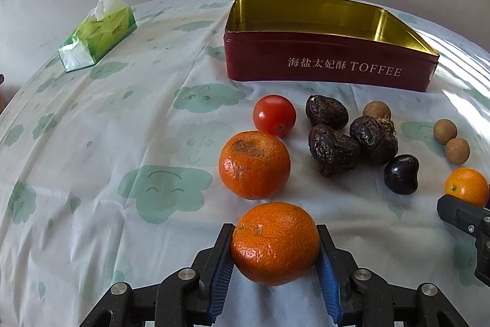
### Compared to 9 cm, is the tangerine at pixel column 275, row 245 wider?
no

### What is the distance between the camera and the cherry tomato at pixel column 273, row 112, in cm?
15.5 cm

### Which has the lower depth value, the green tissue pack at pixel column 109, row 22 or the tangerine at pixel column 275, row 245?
the tangerine

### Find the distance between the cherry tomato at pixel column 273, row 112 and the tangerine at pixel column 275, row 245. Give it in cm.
9.4 cm

